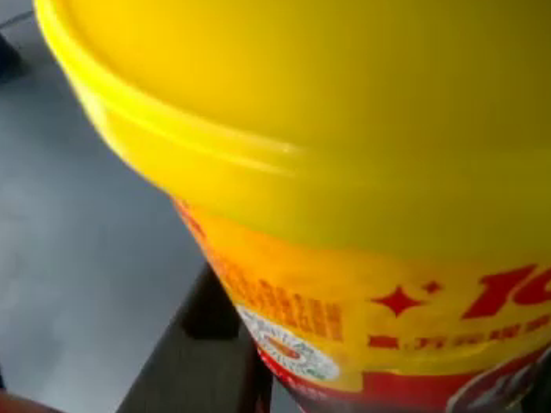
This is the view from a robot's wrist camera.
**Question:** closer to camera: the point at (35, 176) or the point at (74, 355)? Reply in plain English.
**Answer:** The nearer to the camera, of the point at (35, 176) and the point at (74, 355), is the point at (74, 355).

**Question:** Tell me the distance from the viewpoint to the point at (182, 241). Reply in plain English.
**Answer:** The scene depth at the point at (182, 241) is 29.8 cm.

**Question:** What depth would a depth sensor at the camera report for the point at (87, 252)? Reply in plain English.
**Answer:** The estimated depth of the point at (87, 252) from the camera is 30.7 cm.

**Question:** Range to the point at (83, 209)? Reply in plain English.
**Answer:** In camera coordinates, the point at (83, 209) has a depth of 32.6 cm.

